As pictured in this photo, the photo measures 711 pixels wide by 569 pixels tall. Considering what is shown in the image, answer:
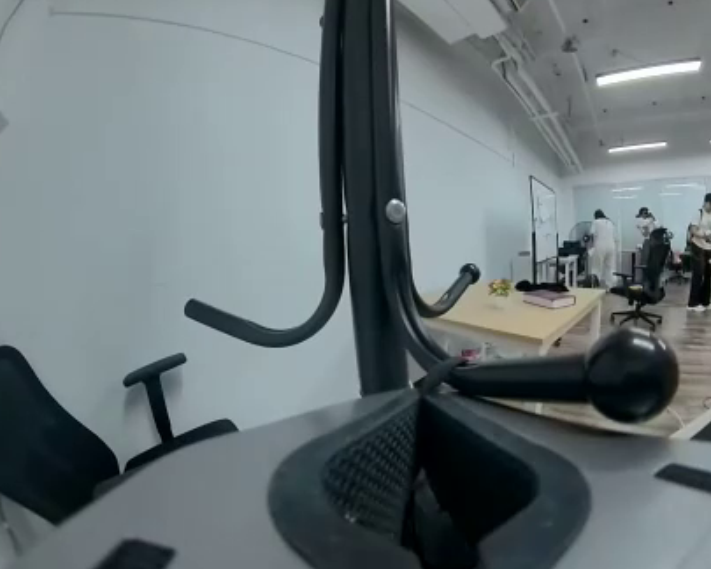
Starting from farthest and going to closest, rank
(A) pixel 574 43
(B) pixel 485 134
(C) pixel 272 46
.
(B) pixel 485 134, (A) pixel 574 43, (C) pixel 272 46

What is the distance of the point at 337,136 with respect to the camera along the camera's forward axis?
0.464 feet

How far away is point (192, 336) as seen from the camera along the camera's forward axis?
39.46 inches

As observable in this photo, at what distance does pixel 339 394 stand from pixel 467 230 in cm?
171.2

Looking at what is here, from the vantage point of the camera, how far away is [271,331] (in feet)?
0.557

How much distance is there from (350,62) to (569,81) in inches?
199.30

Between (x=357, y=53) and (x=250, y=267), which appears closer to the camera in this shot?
(x=357, y=53)

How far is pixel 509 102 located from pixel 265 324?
3.996 metres

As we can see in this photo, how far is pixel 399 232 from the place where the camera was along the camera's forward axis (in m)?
0.130

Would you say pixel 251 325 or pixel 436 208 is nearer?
pixel 251 325

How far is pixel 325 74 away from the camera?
0.455 feet

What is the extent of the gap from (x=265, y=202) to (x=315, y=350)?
29.27 inches

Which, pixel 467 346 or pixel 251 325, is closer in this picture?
pixel 251 325

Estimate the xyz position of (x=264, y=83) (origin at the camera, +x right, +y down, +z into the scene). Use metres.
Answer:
(-0.474, -0.927, 1.064)

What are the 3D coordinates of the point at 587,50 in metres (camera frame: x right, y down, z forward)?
(2.733, -2.963, 1.749)

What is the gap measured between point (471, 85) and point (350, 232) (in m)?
3.081

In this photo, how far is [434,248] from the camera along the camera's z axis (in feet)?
6.249

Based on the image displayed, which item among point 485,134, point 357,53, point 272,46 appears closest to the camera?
point 357,53

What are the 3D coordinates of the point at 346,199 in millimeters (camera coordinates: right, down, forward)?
(-6, -47, 144)

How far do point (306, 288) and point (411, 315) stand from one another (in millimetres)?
1199

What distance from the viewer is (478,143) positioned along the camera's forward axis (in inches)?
89.15

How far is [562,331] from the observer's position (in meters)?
0.815

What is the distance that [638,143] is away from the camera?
3020 mm
